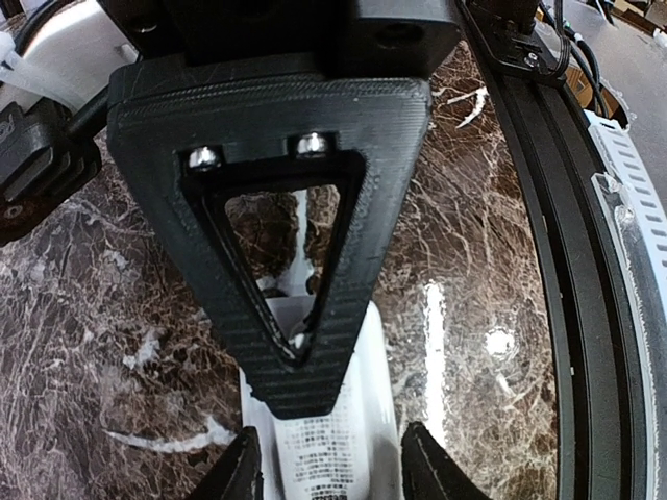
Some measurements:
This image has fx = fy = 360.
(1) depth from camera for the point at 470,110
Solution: 19.6 centimetres
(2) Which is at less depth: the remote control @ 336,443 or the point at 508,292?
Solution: the remote control @ 336,443
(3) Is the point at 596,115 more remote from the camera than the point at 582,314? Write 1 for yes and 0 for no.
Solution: 1
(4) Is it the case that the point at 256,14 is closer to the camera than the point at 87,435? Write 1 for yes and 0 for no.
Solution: 1
